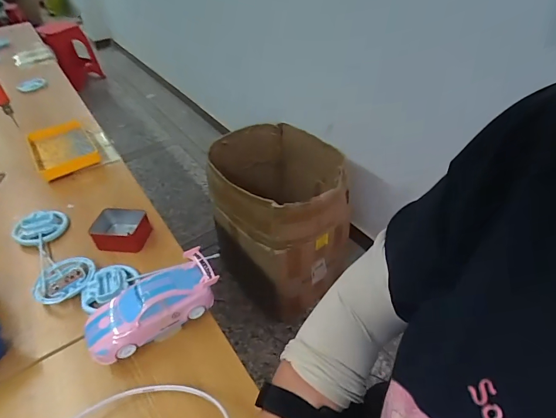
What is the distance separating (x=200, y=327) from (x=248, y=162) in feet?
2.496

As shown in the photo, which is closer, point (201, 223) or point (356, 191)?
point (356, 191)

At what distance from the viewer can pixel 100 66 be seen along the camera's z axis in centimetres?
204.4

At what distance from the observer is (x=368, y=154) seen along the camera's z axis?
1139 mm

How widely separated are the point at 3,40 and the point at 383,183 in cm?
158.2

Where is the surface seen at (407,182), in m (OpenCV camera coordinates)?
(0.373, -0.077, 1.028)

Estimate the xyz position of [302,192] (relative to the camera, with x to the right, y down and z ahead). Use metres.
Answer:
(0.089, -0.061, 1.310)

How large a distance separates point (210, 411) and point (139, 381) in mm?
120

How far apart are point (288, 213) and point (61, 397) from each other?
65.0 centimetres

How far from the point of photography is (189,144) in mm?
1765

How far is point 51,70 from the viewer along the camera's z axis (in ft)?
3.938

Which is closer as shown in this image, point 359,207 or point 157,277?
point 157,277

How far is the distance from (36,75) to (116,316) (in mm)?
1092

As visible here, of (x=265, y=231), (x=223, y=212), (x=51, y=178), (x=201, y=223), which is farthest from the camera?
(x=201, y=223)

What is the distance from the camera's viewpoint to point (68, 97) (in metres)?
1.196

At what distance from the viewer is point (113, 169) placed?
33.06 inches

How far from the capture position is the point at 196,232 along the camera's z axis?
1.565 metres

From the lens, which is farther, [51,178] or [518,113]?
[51,178]

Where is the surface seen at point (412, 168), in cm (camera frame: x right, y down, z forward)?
(34.5, -10.5, 91.8)

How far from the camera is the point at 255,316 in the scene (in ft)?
4.289

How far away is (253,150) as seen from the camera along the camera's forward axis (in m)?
1.229

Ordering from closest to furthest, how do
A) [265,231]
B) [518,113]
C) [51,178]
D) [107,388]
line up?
[518,113] → [107,388] → [51,178] → [265,231]

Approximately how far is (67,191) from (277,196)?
2.271 ft
